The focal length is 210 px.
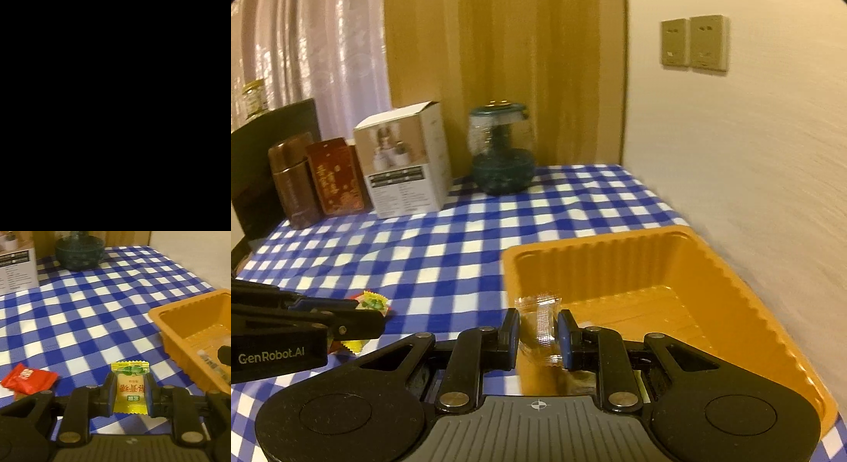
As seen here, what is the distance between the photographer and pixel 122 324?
1.200ft

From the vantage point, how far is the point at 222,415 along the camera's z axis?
0.070 m

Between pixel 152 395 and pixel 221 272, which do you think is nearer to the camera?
pixel 152 395

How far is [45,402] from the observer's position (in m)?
0.086

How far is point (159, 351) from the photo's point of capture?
328mm

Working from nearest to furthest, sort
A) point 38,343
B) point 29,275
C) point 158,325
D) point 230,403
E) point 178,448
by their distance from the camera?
point 178,448, point 230,403, point 158,325, point 38,343, point 29,275

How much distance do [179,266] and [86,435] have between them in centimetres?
59.5

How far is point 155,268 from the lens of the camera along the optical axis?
1.760ft

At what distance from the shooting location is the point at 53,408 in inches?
3.64

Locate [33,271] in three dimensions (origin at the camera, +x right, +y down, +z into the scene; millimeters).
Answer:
(-174, -152, 395)

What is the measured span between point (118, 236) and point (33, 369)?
511 mm

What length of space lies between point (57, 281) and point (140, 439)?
44.1 centimetres

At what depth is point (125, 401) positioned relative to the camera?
147 millimetres

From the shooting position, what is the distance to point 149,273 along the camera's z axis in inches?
20.26

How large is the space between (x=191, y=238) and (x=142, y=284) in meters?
0.224

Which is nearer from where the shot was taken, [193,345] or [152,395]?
[152,395]

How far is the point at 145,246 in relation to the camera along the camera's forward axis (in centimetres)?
65.5

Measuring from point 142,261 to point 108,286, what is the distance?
18.0cm

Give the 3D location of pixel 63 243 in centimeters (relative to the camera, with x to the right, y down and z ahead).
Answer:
(-12.4, -23.1, 42.9)

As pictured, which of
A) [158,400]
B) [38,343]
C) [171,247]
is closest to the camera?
[158,400]

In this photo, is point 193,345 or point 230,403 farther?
point 193,345

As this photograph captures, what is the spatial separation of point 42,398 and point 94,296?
0.354m

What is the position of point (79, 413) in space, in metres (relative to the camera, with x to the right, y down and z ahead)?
(-0.014, 0.026, 0.078)
